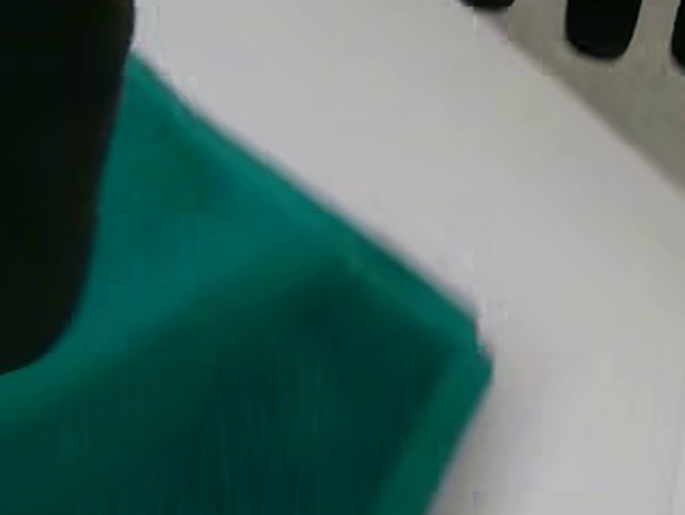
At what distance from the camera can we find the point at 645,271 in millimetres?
454

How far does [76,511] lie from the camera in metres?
0.177

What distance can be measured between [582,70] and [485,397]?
1.381ft

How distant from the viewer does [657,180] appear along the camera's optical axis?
612 mm

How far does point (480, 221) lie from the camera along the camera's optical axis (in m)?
0.379

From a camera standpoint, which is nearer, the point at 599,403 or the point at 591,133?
the point at 599,403

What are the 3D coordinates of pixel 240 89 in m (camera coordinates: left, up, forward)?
(0.038, 0.064, 0.342)

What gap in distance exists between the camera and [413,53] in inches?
19.33

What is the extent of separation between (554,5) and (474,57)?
0.384 feet

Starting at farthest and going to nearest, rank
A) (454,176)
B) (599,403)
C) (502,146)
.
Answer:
(502,146), (454,176), (599,403)

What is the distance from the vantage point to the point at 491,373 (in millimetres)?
296

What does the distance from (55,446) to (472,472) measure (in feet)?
0.398

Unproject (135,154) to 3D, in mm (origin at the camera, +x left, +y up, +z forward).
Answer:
(63, 31, 276)

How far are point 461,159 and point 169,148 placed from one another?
175 mm

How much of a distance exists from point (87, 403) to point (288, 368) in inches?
2.31

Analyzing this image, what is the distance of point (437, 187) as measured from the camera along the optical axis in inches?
14.97

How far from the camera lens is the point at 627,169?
0.582 metres

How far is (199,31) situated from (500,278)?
157mm

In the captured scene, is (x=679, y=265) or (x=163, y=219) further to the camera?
(x=679, y=265)

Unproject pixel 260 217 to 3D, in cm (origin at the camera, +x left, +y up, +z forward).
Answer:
(2.6, 1.3, 28.6)

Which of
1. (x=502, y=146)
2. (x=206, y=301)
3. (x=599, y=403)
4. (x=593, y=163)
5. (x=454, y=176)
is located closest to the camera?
(x=206, y=301)

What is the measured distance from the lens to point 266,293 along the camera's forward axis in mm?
260

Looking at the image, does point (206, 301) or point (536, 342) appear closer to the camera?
point (206, 301)
